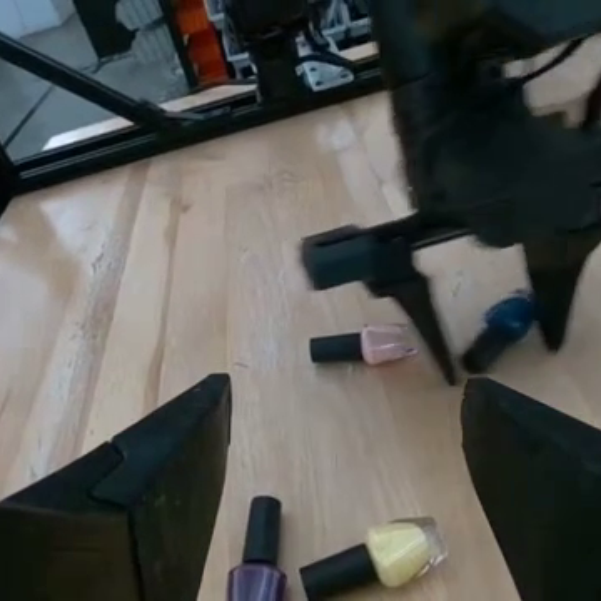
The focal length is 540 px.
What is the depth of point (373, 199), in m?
0.454
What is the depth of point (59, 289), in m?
0.471
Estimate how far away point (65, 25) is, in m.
4.435
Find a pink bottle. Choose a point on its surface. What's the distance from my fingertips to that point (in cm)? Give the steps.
Where the fingertips would meet: pixel (343, 394), depth ≈ 10.9 cm
Pink bottle: pixel (381, 344), depth ≈ 31.3 cm
Forward = object depth − fingertip depth = 31.3 − 10.9 = 20.4 cm
Right of the fingertips ≈ 4.2 cm
Down from the fingertips ≈ 0.6 cm
Distance = √(forward² + right² + down²) = √(20.4² + 4.2² + 0.6²) = 20.8 cm
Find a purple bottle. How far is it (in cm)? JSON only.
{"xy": [256, 578], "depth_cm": 22.8}
